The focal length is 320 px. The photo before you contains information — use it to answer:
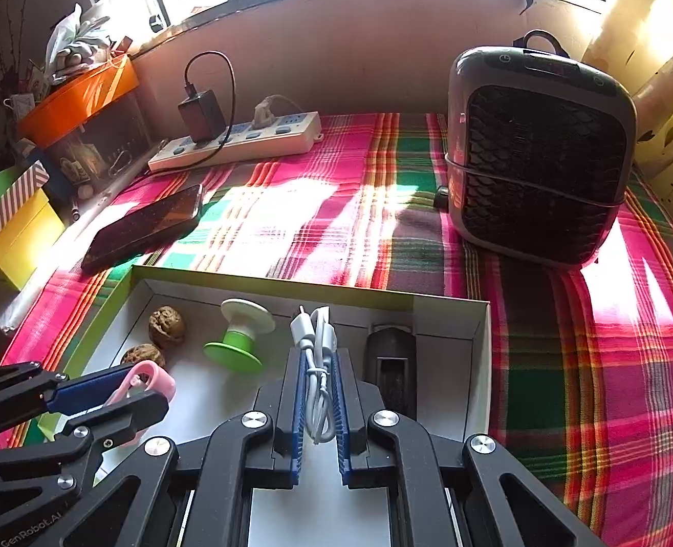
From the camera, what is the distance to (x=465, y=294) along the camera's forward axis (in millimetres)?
186

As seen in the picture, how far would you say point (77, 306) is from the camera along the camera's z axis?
0.24m

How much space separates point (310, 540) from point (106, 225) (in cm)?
39.5

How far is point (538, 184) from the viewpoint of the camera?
0.468 feet

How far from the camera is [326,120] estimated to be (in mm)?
408

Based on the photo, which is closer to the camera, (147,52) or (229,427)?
(229,427)

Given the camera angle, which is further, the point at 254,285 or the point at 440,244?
the point at 440,244

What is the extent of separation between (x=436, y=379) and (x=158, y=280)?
0.20 meters

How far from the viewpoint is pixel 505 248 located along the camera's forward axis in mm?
185

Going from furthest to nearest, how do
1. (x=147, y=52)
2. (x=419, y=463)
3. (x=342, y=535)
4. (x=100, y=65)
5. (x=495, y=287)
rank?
(x=147, y=52)
(x=100, y=65)
(x=495, y=287)
(x=342, y=535)
(x=419, y=463)

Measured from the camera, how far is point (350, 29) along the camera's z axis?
0.35 meters

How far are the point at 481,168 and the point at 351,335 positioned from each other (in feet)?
0.40

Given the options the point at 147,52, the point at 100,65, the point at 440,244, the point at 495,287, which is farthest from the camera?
the point at 147,52

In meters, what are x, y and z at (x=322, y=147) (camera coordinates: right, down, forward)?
(-0.015, -0.149, 0.350)

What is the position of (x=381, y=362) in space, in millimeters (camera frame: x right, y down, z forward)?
(21, 40, 140)

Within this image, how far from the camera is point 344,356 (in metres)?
0.11

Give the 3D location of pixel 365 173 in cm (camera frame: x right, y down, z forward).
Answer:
(2.9, -9.6, 29.4)

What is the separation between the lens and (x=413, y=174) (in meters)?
0.28

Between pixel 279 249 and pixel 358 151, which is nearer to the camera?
pixel 279 249

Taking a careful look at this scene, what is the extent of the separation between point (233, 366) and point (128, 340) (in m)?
0.11

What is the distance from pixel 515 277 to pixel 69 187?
71.9 cm

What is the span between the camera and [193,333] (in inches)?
7.72

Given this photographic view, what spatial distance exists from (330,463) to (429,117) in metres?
0.40
